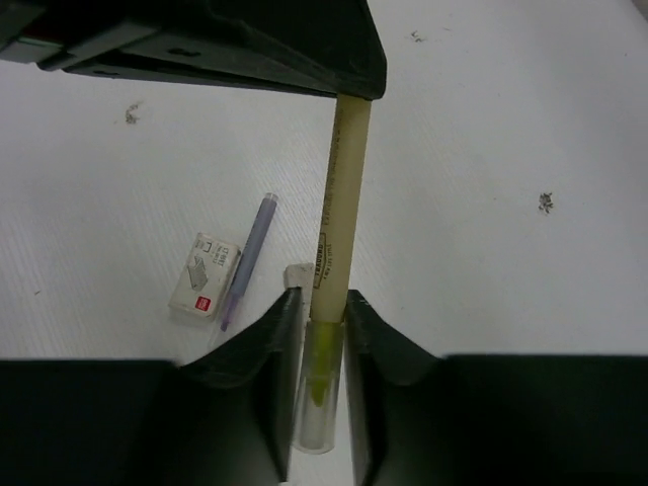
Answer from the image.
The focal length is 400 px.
<question>distance from camera to the surface at <106, 254>? I need it in inches. Tell me briefly.</question>
<answer>Close to 10.9 inches.</answer>
<question>Is the camera closer to the surface at <154, 392> than to the surface at <598, 75>? (Y/N)</question>
<answer>Y</answer>
<question>Based on this photo, what's the distance between the surface at <286, 47> and the surface at <106, 254>? I need it in inches. Tell me briefly.</question>
<answer>~9.5 inches</answer>
